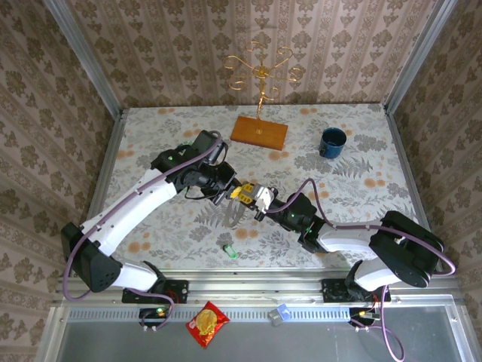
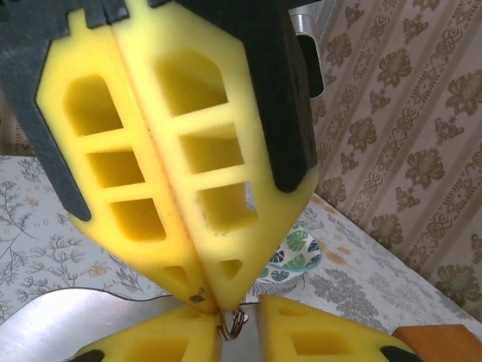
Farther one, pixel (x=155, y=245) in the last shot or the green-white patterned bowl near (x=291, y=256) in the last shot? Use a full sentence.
The green-white patterned bowl near (x=291, y=256) in the last shot is the more distant one.
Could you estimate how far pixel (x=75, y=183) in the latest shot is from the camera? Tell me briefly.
I'd estimate 6.4 cm.
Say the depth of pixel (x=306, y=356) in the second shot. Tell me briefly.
The depth is 6.1 cm.
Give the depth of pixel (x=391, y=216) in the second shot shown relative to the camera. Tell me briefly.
It's about 63.0 cm away.
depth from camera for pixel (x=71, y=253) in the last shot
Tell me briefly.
It's roughly 36.6 cm from the lens.
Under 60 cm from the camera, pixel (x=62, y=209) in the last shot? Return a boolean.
True
